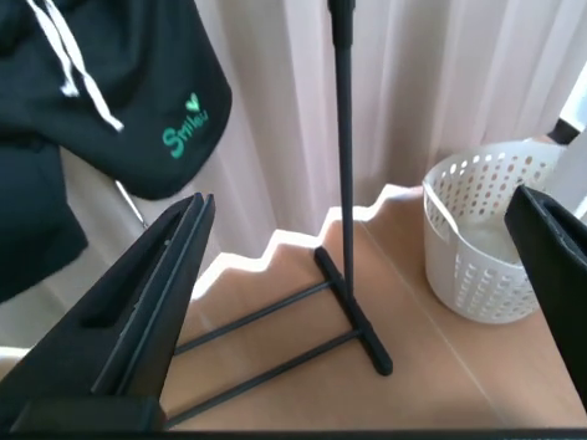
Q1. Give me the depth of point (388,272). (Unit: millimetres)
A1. 1171

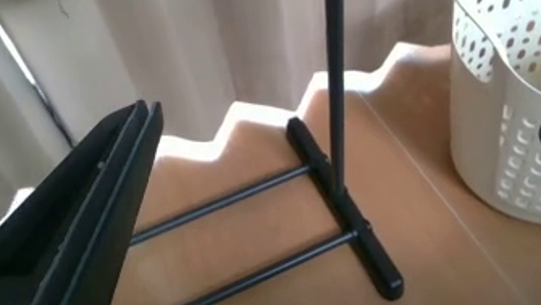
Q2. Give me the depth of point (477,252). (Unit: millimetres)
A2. 882

